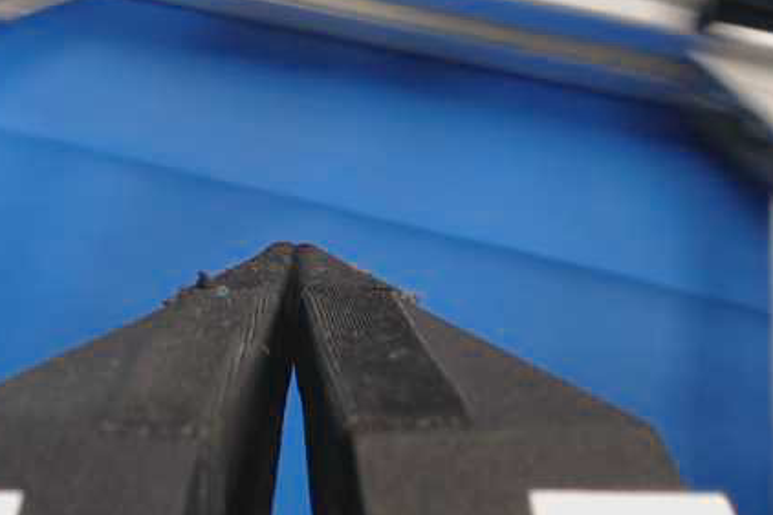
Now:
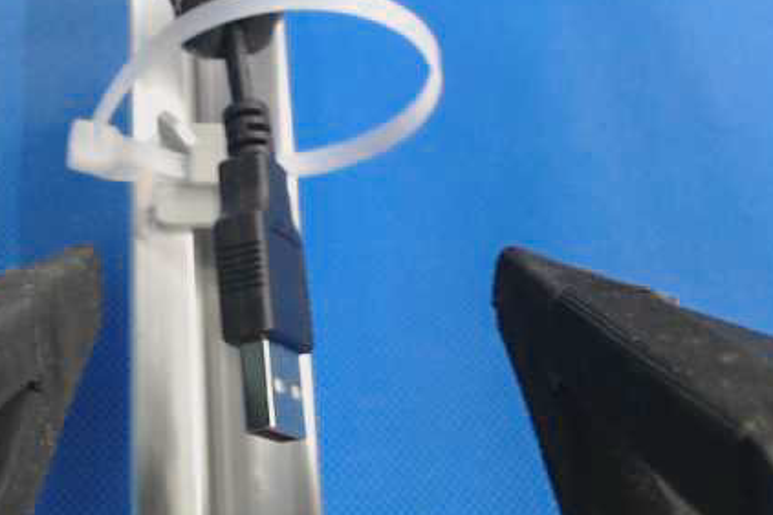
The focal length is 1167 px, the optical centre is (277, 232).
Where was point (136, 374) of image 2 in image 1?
out of view
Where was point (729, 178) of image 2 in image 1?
out of view
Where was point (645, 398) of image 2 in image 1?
on the gripper
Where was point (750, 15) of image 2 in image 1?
out of view
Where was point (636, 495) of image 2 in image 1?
on the gripper
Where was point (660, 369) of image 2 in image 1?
on the gripper
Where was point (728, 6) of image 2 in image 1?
out of view
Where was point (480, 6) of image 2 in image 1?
out of view
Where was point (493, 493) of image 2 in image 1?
out of view
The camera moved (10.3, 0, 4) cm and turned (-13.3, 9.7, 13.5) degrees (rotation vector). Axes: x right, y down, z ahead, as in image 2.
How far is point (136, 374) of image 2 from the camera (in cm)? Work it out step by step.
Same point in image 1: out of view, so can't triangulate
Depth ≈ 18.6 cm
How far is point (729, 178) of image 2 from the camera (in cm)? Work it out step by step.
Same point in image 1: out of view, so can't triangulate
Depth ≈ 24.5 cm
